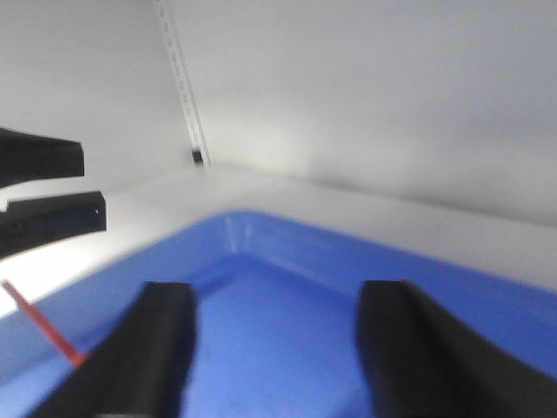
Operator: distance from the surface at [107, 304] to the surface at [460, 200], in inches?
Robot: 11 in
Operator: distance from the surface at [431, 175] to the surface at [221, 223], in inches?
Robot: 7 in
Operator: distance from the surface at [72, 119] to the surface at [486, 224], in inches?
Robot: 19 in
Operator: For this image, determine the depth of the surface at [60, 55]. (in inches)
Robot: 21 in
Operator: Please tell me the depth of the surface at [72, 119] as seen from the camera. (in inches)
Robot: 22 in
